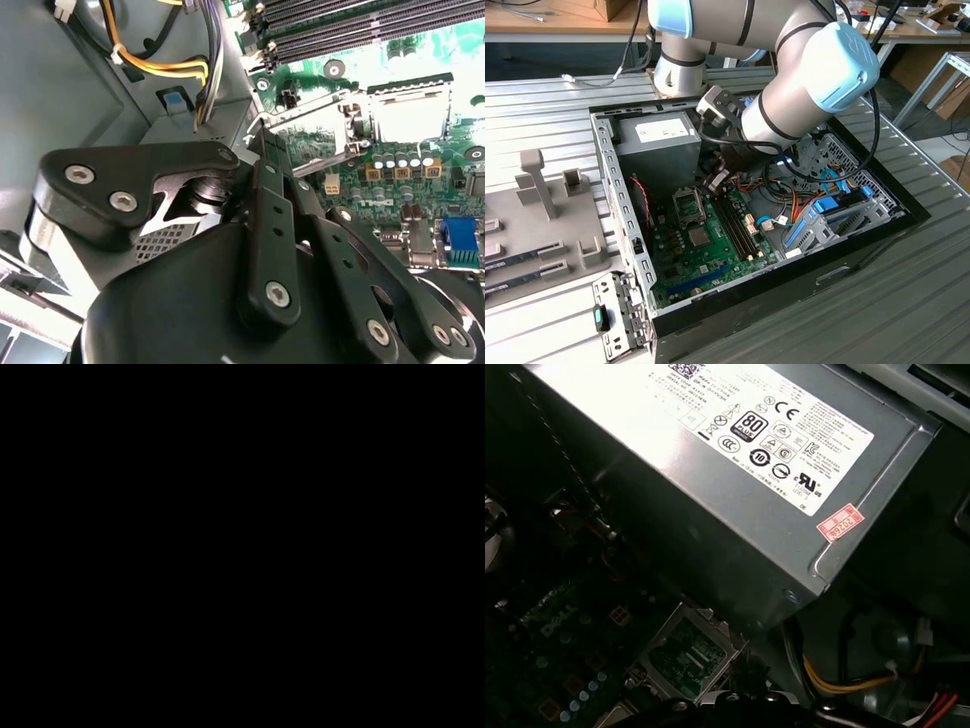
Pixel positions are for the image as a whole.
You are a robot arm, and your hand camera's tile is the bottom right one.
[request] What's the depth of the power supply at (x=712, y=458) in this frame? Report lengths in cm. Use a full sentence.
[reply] From the viewpoint of this photo, the power supply at (x=712, y=458) is 10.4 centimetres away.
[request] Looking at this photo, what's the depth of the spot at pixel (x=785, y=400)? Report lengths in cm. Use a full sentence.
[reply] The spot at pixel (x=785, y=400) is at a depth of 11.5 centimetres.
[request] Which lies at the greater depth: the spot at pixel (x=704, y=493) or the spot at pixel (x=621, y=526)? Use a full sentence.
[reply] As for the spot at pixel (x=704, y=493) and the spot at pixel (x=621, y=526), the farther away is the spot at pixel (x=621, y=526).
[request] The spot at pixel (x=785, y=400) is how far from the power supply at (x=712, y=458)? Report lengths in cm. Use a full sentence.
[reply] The segment joining the power supply at (x=712, y=458) and the spot at pixel (x=785, y=400) has a length of 3.7 centimetres.
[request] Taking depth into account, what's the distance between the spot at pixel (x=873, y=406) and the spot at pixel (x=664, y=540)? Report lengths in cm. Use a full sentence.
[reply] The distance of the spot at pixel (x=873, y=406) from the spot at pixel (x=664, y=540) is about 11.1 centimetres.
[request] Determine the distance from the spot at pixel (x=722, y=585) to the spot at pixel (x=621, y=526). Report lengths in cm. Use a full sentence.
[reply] The spot at pixel (x=621, y=526) lies at a distance from the spot at pixel (x=722, y=585) of about 10.5 centimetres.
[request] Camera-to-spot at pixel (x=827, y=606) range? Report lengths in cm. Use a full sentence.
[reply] Relative to the camera, the spot at pixel (x=827, y=606) sits at a depth of 24.4 centimetres.
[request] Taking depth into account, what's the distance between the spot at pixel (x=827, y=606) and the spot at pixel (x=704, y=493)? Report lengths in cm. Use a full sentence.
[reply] Taking depth into account, the spot at pixel (x=827, y=606) and the spot at pixel (x=704, y=493) are 17.9 centimetres apart.
